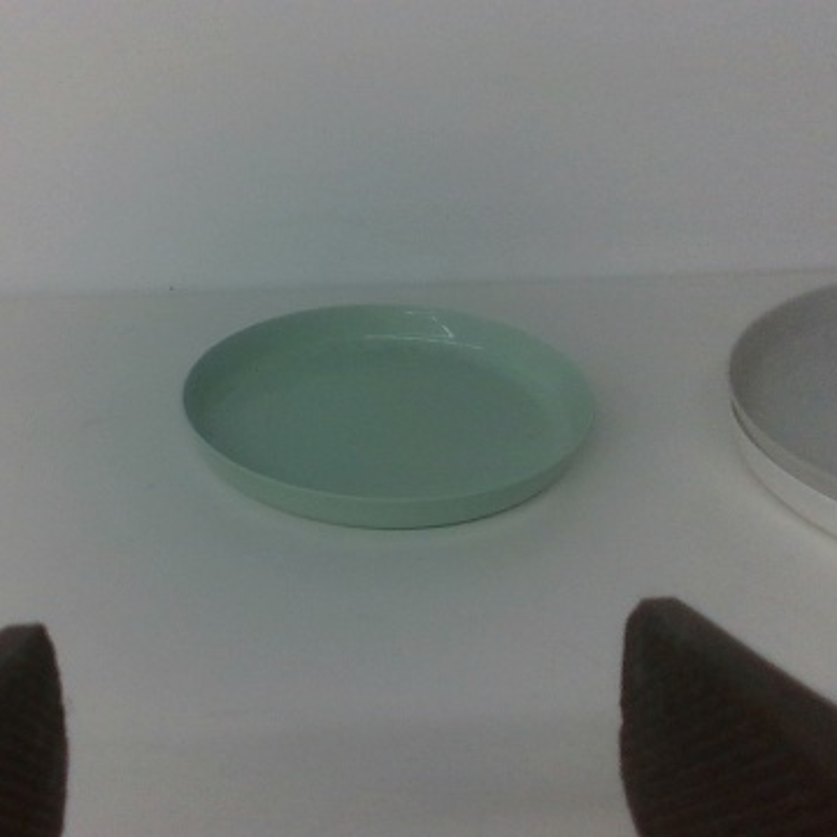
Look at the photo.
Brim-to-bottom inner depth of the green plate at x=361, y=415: 1.5 centimeters
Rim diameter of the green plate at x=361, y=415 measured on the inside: 18.1 centimeters
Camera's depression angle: 29°
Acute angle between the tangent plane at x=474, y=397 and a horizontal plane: 1°
